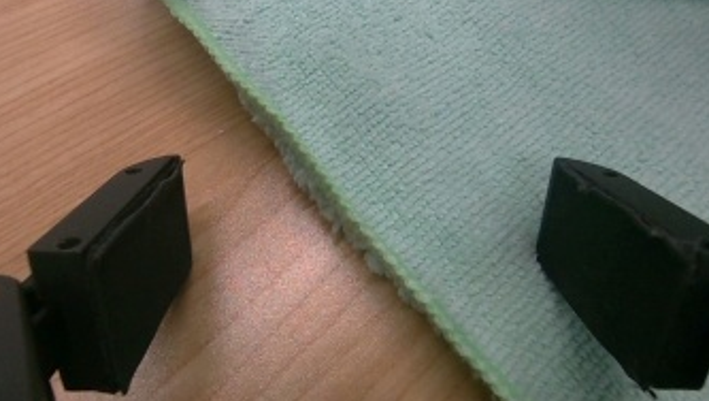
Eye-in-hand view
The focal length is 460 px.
Give me the range from the camera to the spot at (460, 175). Say it as you would aloud.
ten centimetres
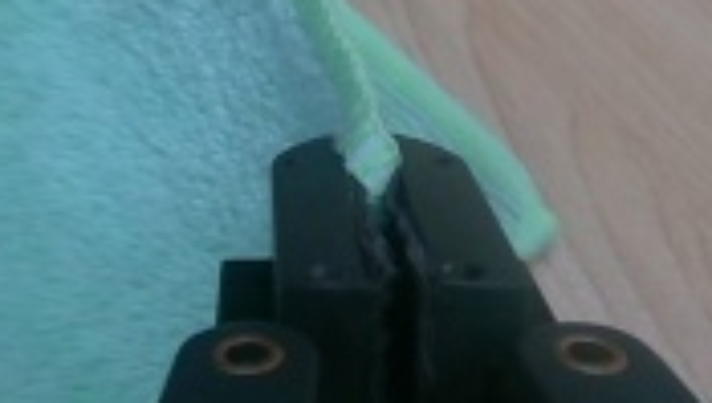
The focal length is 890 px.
Give me the range from the camera to the spot at (665, 193). Say it as you would aloud.
sixteen centimetres
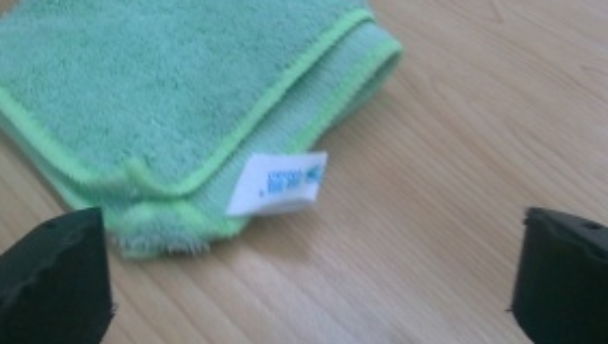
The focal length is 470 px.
Give me the range from the camera to the cloth at (159, 81). Say it as you would aloud.
seventeen centimetres
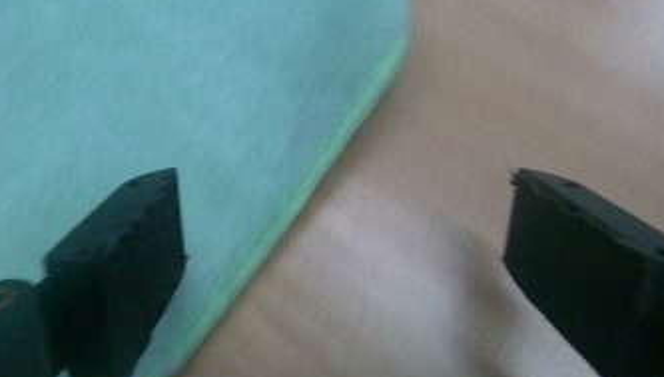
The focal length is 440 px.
Give me the range from the camera to the cloth at (82, 78). Say it as you would aloud.
fourteen centimetres
